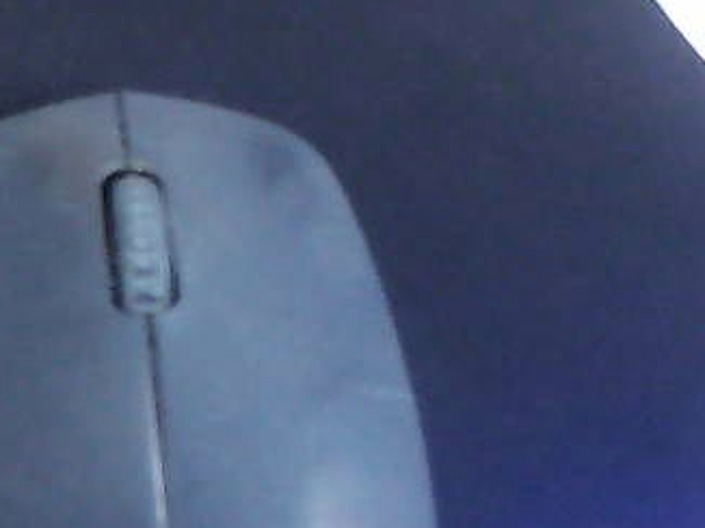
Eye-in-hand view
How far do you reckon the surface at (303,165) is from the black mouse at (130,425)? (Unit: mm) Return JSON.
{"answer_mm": 41}

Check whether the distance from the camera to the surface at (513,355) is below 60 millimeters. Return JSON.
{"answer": false}

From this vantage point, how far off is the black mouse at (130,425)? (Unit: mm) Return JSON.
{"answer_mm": 92}

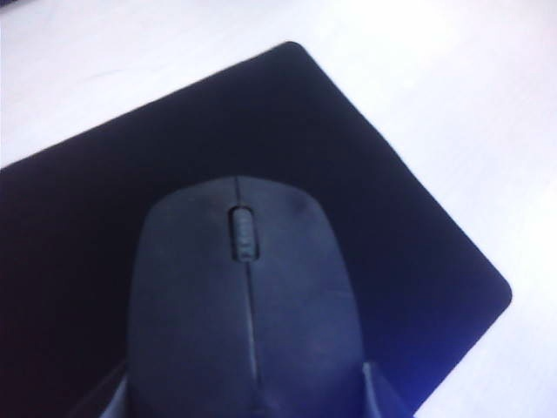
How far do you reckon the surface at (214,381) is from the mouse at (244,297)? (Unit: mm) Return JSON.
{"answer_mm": 19}

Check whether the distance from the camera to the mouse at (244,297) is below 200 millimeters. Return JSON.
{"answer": true}

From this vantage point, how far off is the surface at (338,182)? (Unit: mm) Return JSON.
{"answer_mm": 195}

